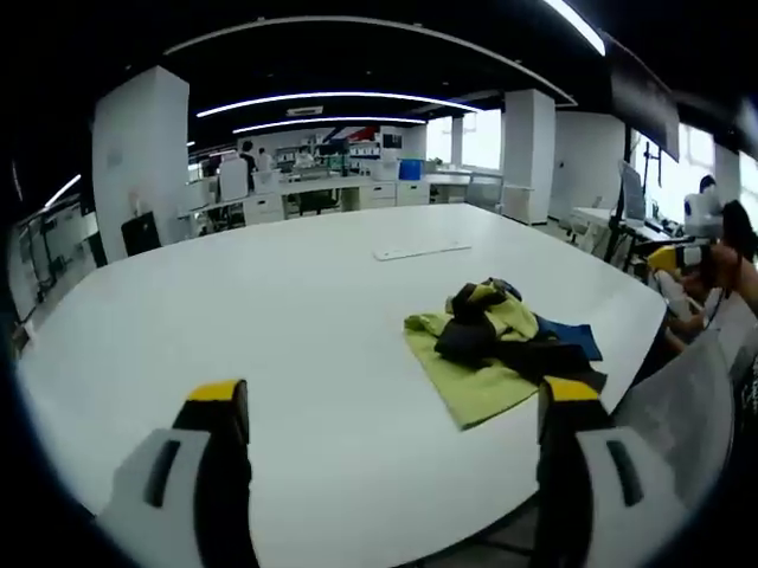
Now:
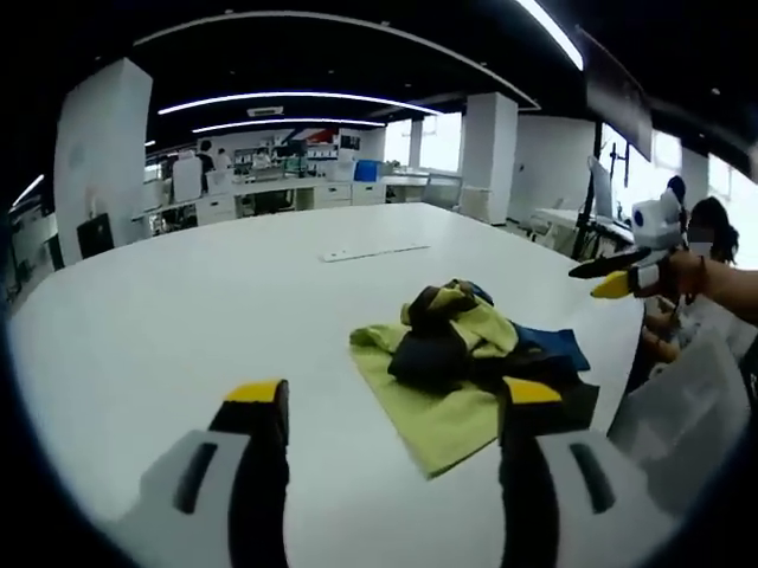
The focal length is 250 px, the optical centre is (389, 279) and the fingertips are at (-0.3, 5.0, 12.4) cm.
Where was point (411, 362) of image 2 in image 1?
[453, 343]
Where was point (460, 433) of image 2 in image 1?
[489, 397]
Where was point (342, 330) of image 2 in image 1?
[395, 319]
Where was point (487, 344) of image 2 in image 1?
[512, 331]
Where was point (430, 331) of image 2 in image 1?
[468, 319]
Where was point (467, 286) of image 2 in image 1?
[499, 284]
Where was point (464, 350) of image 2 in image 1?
[494, 335]
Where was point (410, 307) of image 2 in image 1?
[453, 299]
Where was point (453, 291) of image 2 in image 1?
[487, 288]
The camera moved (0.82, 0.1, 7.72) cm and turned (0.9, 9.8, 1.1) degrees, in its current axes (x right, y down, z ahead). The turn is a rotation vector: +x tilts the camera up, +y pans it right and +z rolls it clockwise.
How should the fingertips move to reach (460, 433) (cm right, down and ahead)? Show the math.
Same point in image 1: (489, 397)
Lens distortion: too large to triangulate
Depth ≈ 19.5 cm
Right of the camera ≈ 6.6 cm
Down from the camera ≈ 14.4 cm
From the fingertips = (right, down, depth) - fingertips = (6.6, 14.4, 19.5) - (-0.3, 5.0, 12.4) = (6.9, 9.4, 7.1) cm
Would the fingertips close on that exact spot? no
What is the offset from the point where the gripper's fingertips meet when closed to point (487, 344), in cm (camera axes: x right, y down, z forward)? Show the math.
Same point in image 1: (512, 331)
Lens distortion: too large to triangulate
Depth ≈ 26.5 cm
Right of the camera ≈ 11.2 cm
Down from the camera ≈ 7.5 cm
From the fingertips = (right, down, depth) - fingertips = (11.2, 7.5, 26.5) - (-0.3, 5.0, 12.4) = (11.5, 2.5, 14.1) cm
Would the fingertips close on that exact spot? no
